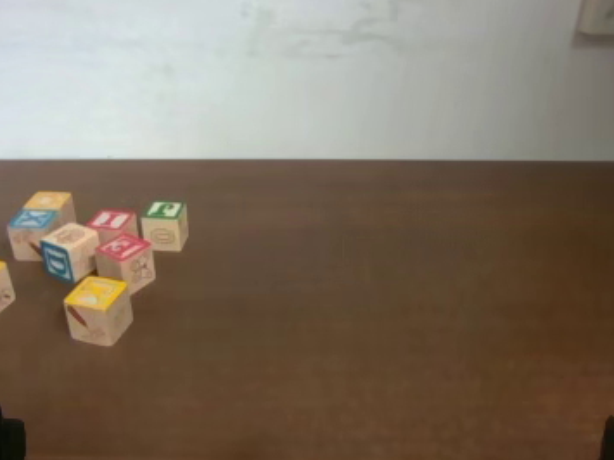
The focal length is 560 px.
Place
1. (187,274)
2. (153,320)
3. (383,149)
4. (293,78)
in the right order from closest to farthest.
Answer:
(153,320) < (187,274) < (293,78) < (383,149)

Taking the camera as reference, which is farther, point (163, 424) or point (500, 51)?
point (500, 51)

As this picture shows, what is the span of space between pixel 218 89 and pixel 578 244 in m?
0.375

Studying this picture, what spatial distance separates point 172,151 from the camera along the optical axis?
2.018ft

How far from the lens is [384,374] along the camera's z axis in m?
0.344

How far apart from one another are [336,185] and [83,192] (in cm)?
25.1

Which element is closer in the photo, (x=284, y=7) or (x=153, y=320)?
(x=153, y=320)

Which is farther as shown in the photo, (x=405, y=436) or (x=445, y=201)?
(x=445, y=201)

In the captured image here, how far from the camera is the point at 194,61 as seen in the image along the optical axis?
56.7 cm

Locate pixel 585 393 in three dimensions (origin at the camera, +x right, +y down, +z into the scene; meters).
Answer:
(0.164, 0.097, 0.338)

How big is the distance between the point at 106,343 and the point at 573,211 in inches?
17.19

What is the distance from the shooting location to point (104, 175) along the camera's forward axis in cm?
57.7

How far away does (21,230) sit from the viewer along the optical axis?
1.380ft

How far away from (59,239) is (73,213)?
2.63 inches

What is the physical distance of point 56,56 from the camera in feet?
1.814

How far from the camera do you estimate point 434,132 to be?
627 millimetres

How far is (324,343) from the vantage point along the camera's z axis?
1.204 feet

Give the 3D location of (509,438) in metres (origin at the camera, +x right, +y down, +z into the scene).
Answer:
(0.109, 0.112, 0.307)

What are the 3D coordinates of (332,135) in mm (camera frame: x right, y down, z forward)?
(28, -104, 620)

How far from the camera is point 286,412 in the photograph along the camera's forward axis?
0.314 m

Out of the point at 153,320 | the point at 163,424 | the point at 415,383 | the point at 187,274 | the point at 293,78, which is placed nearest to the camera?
the point at 163,424

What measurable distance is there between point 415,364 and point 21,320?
26.4 cm

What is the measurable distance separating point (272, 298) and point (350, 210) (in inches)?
6.15
